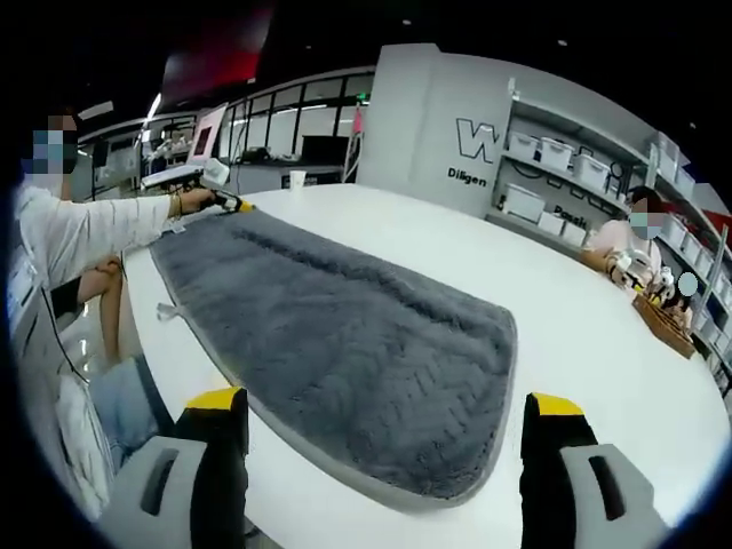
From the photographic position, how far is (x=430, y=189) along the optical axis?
269.6 cm

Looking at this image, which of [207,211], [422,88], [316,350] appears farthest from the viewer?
[422,88]

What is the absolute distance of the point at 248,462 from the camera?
120 millimetres

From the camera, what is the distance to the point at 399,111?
2.350 meters

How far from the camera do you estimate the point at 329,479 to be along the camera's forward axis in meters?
0.126

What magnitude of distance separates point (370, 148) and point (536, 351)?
9.959 feet

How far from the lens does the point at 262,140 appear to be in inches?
172.19

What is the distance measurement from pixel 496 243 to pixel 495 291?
0.391 meters

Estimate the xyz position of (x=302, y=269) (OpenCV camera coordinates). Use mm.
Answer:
(-116, -24, 356)

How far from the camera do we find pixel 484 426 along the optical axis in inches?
6.71

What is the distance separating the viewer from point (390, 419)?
17.4 centimetres

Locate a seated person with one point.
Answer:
(625,246)

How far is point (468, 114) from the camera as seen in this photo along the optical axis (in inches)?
83.25

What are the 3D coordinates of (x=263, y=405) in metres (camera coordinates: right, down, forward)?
(-0.093, 0.098, 0.163)

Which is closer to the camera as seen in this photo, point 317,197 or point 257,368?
point 257,368

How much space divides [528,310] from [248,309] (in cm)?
44.3

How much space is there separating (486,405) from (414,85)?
124.63 inches

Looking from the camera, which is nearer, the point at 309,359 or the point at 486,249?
the point at 309,359
